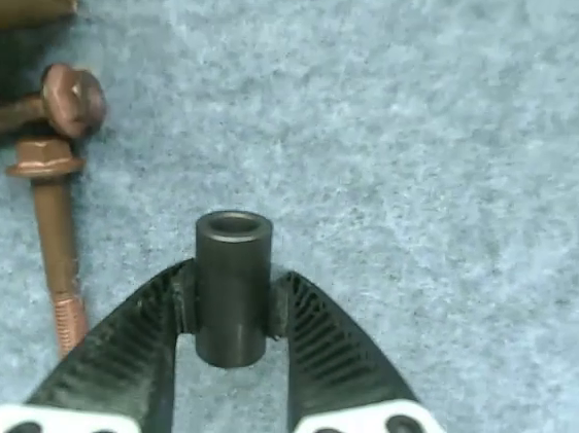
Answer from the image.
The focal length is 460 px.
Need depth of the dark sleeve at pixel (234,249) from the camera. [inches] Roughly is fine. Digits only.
4
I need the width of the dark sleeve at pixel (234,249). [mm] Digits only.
18
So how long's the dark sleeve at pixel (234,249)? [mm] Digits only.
39
